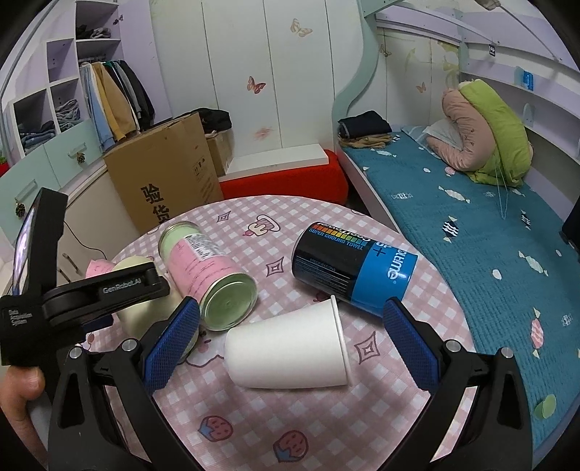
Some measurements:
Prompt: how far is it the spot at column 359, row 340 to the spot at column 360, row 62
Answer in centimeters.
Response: 160.5

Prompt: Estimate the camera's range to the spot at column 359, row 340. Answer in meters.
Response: 0.185

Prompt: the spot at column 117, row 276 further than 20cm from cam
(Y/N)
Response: N.

